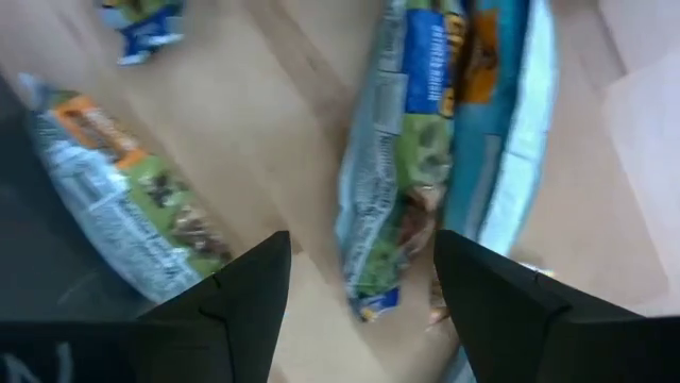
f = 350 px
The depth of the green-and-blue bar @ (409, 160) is 116 millimeters.
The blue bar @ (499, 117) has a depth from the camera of 108 millimeters.
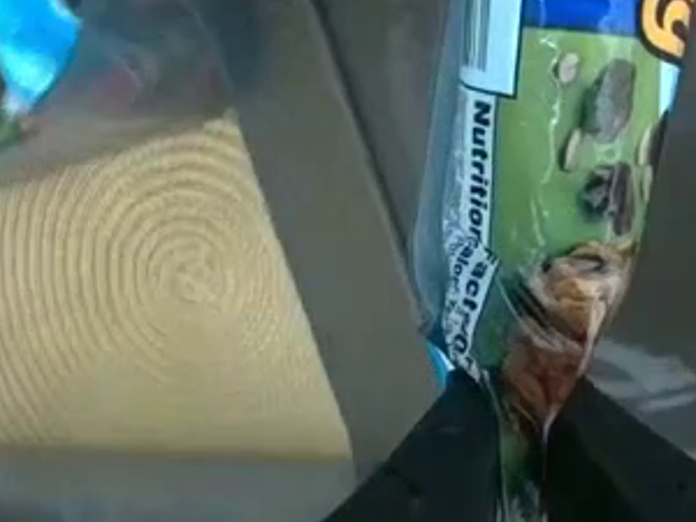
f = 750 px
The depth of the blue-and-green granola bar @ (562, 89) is 81 millimeters.
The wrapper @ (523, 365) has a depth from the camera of 89 millimeters.
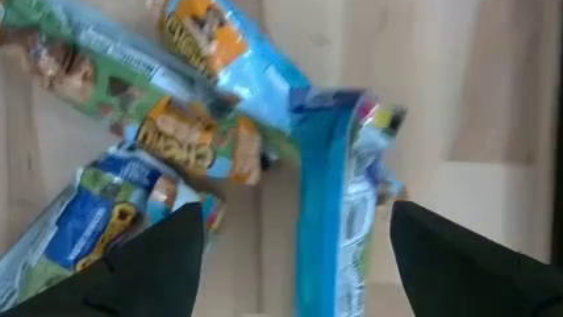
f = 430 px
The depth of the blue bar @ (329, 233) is 139 millimeters.
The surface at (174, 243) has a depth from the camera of 79 millimeters.
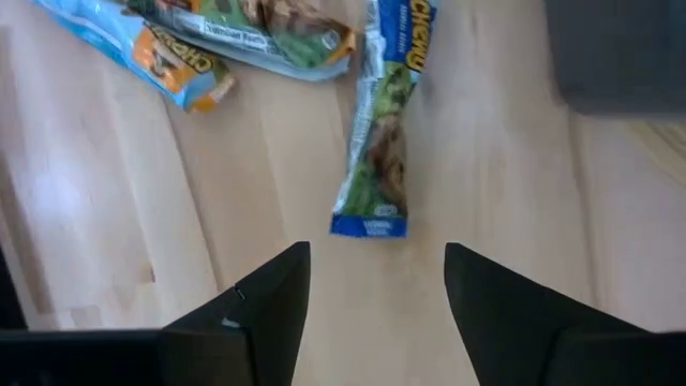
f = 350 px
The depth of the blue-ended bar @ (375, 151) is 167 millimeters.
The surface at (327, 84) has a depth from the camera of 186 millimeters.
